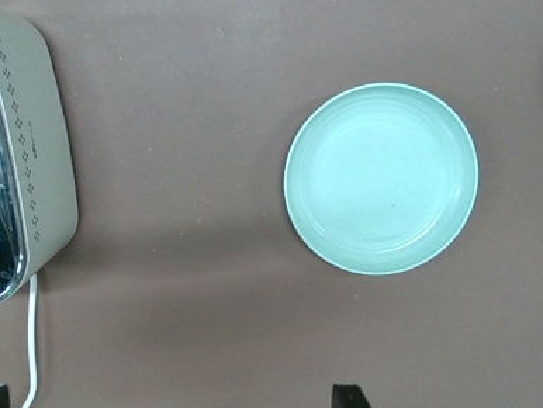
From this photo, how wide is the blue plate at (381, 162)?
19.9 cm.
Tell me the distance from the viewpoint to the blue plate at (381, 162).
57.0 cm.
